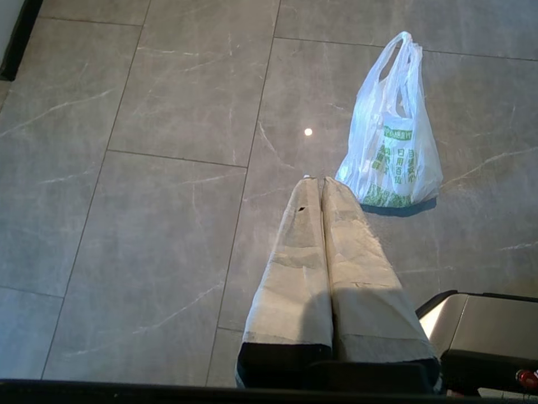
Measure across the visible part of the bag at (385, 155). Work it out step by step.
Real span: about 31.9 cm
Opposite edges: (371, 69), (394, 207)
Span in the image = sqrt((394 - 371)^2 + (207 - 69)^2) = 140 px
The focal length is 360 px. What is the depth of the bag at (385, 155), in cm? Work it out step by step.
Depth = focal length * real span / span in the image = 360 * 31.9 / 140 = 82.0 cm
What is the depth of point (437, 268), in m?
0.871
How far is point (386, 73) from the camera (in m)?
0.806
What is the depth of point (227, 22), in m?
1.072
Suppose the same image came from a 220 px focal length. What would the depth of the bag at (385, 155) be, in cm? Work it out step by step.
Depth = focal length * real span / span in the image = 220 * 31.9 / 140 = 50.1 cm
